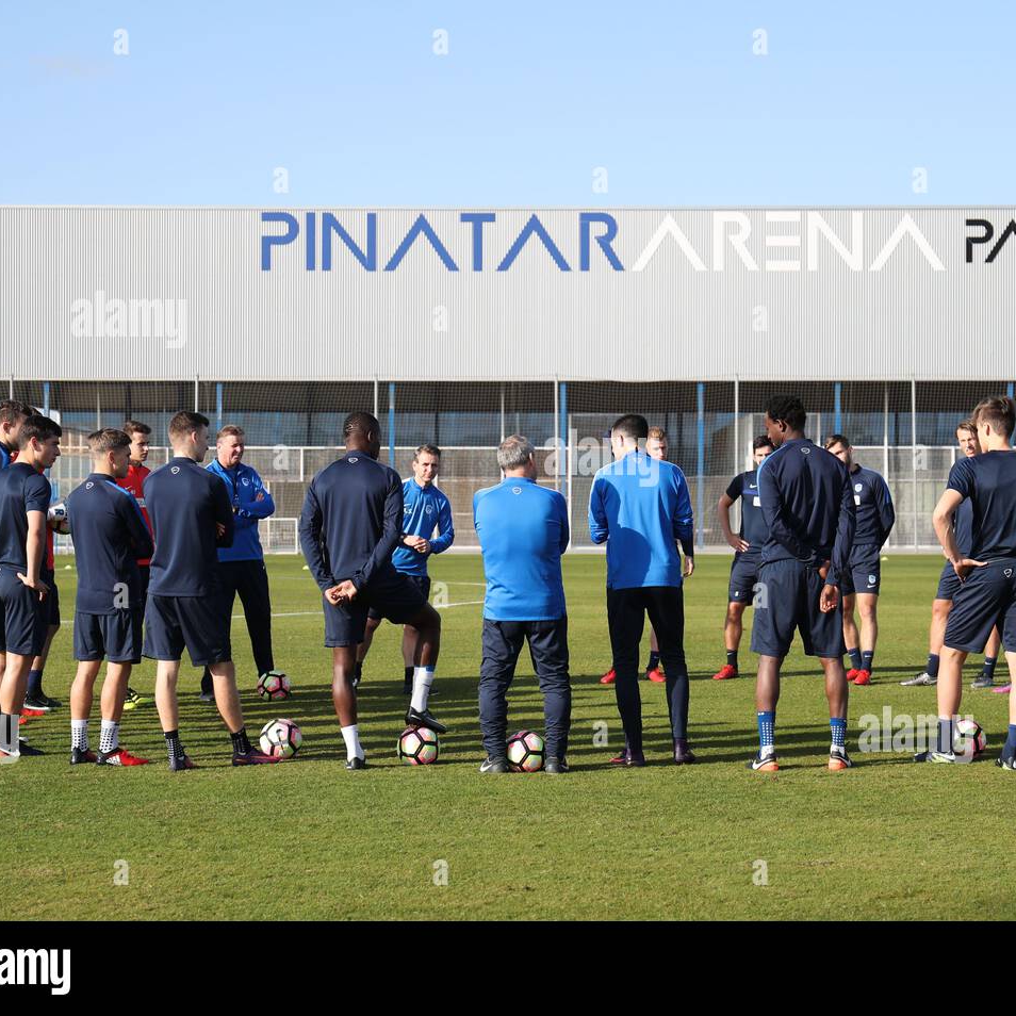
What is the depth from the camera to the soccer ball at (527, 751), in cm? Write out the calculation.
Edges: (525, 730), (525, 772)
True size across the line of sight ≈ 25.4 cm
Apparent size = 772 - 730 = 42 px
Focal length ≈ 1320 px
Depth = focal length · true size / apparent size = 1320 · 25.4 / 42 = 798.3 cm
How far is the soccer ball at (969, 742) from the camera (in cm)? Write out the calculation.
Edges: (968, 715), (968, 763)
True size across the line of sight ≈ 30.3 cm
Apparent size = 763 - 715 = 48 px
Depth = focal length · true size / apparent size = 1320 · 30.3 / 48 = 833.2 cm
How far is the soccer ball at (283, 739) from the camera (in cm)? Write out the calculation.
Edges: (258, 739), (302, 739)
True size across the line of sight ≈ 28.4 cm
Apparent size = 302 - 258 = 44 px
Depth = focal length · true size / apparent size = 1320 · 28.4 / 44 = 852.0 cm
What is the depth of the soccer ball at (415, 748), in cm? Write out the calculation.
Edges: (397, 747), (439, 747)
True size across the line of sight ≈ 26.9 cm
Apparent size = 439 - 397 = 42 px
Depth = focal length · true size / apparent size = 1320 · 26.9 / 42 = 845.4 cm
